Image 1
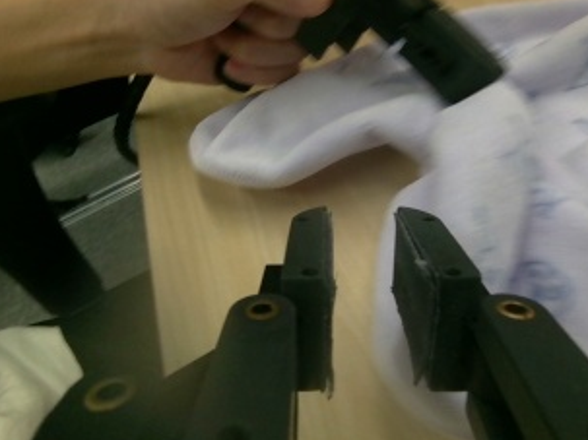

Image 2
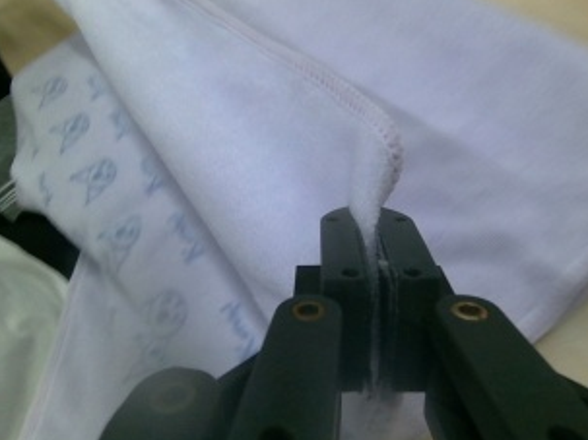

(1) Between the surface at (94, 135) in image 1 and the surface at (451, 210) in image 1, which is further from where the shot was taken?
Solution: The surface at (94, 135) in image 1.
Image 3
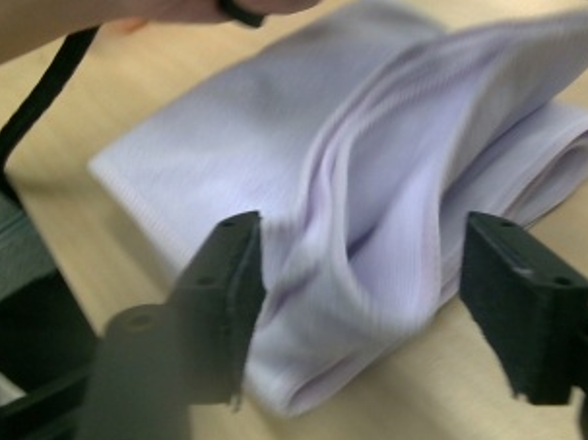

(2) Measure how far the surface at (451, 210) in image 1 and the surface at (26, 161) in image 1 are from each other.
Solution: About 14.6 inches.
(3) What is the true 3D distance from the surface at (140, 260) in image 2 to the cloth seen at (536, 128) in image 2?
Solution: About 7.3 inches.
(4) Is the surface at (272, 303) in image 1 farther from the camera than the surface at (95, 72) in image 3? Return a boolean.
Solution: False
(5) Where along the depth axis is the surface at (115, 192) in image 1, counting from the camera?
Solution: About 57.6 inches.
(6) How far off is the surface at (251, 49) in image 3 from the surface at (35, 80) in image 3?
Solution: About 7.9 inches.
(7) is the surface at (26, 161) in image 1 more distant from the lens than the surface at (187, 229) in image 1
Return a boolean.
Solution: True
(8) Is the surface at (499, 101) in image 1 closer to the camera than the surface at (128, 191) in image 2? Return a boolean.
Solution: True
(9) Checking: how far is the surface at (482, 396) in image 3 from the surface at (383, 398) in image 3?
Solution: About 1.4 inches.
